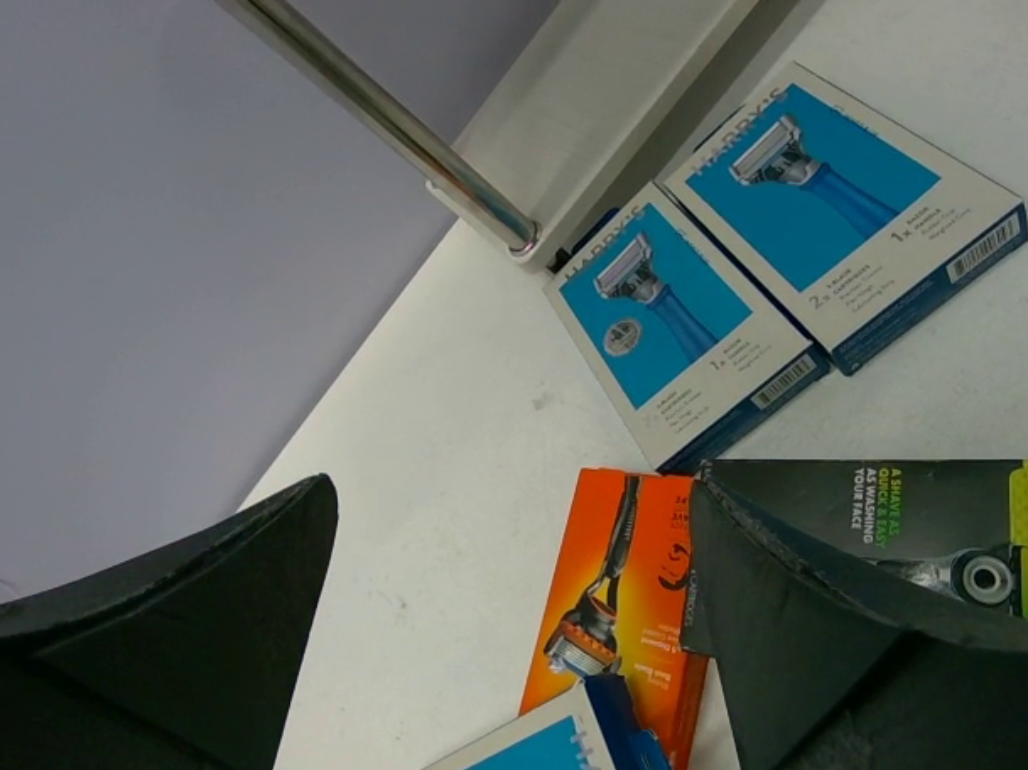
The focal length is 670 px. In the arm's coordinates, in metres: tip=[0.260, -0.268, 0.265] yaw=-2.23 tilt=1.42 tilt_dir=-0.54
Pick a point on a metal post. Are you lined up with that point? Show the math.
Metal post: pixel (291, 29)
Going straight down, the gripper lands at: (834, 645)
Gap right in the picture ≈ -0.141 m
Gap up in the picture ≈ 0.279 m
Picture right, in the arm's axes = (cos(yaw), sin(yaw)) = (cos(-2.23), sin(-2.23)) = (-0.612, -0.790)
Picture up, in the arm's axes = (-sin(yaw), cos(yaw)) = (0.790, -0.612)
Move = gap right · picture right + gap up · picture up = -0.141 · (-0.612, -0.790) + 0.279 · (0.790, -0.612) = (0.307, -0.059) m
Target = tip + move = (0.260, -0.268) + (0.307, -0.059) = (0.567, -0.327) m
Length of the move = √(0.307² + (-0.059)²) = 0.313 m
Lined up (within 0.02 m)? 0.313 ≥ 0.02, so no
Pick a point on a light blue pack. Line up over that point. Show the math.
Light blue pack: pixel (861, 227)
Going straight down, the gripper lands at: (834, 645)
Gap right in the picture ≈ 0.066 m
Gap up in the picture ≈ 0.208 m
Picture right, in the arm's axes = (cos(yaw), sin(yaw)) = (cos(-2.23), sin(-2.23)) = (-0.612, -0.790)
Picture up, in the arm's axes = (-sin(yaw), cos(yaw)) = (0.790, -0.612)
Move = gap right · picture right + gap up · picture up = 0.066 · (-0.612, -0.790) + 0.208 · (0.790, -0.612) = (0.124, -0.179) m
Target = tip + move = (0.260, -0.268) + (0.124, -0.179) = (0.384, -0.447) m
Length of the move = √(0.124² + (-0.179)²) = 0.218 m
Lined up already (within 0.02 m)? 0.218 ≥ 0.02, so no
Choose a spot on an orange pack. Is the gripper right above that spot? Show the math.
Orange pack: pixel (613, 615)
Going straight down, the gripper lands at: (834, 645)
Gap right in the picture ≈ -0.110 m
Gap up in the picture ≈ 0.022 m
Picture right, in the arm's axes = (cos(yaw), sin(yaw)) = (cos(-2.23), sin(-2.23)) = (-0.612, -0.790)
Picture up, in the arm's axes = (-sin(yaw), cos(yaw)) = (0.790, -0.612)
Move = gap right · picture right + gap up · picture up = -0.110 · (-0.612, -0.790) + 0.022 · (0.790, -0.612) = (0.085, 0.073) m
Target = tip + move = (0.260, -0.268) + (0.085, 0.073) = (0.345, -0.195) m
Length of the move = √(0.085² + 0.073²) = 0.112 m
Lined up (within 0.02 m)? 0.112 ≥ 0.02, so no
